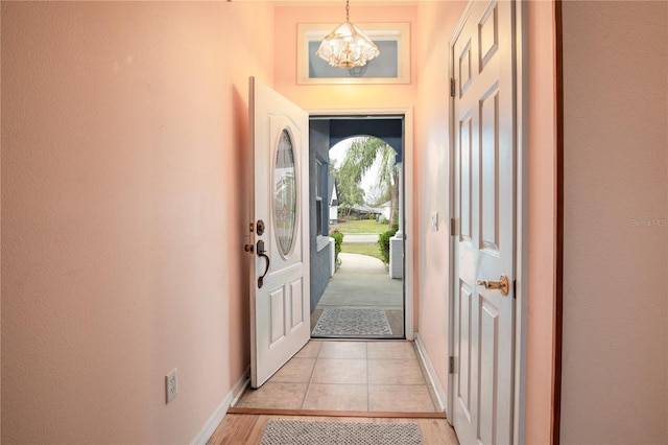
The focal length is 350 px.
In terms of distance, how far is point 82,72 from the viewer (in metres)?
1.00

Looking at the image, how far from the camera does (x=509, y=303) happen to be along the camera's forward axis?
3.67 ft

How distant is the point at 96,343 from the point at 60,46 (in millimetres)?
839

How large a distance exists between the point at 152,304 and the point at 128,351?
186mm

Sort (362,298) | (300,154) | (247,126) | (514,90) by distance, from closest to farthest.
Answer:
1. (514,90)
2. (247,126)
3. (300,154)
4. (362,298)

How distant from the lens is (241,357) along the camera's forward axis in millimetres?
2318

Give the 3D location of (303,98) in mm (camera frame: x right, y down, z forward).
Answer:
(-270, -1083, 3082)

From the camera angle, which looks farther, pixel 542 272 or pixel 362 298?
pixel 362 298

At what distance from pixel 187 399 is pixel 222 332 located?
18.2 inches

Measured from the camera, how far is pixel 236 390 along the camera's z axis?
2.18 meters

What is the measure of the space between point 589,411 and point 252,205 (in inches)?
73.2

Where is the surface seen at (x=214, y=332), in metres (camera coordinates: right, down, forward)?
(-0.65, 0.60, 1.91)

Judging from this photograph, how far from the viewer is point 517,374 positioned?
108 cm

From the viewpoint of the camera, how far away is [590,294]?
783 millimetres

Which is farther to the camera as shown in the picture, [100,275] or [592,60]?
[100,275]

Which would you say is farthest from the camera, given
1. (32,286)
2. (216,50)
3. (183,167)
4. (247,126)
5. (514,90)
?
(247,126)

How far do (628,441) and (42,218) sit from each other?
1456mm

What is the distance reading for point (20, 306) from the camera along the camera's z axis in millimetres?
833

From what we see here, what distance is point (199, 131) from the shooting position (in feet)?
5.70

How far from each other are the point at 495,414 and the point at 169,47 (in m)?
1.91

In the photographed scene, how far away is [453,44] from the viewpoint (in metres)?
1.83

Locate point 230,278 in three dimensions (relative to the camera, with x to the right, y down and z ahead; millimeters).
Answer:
(-632, 340, 2141)
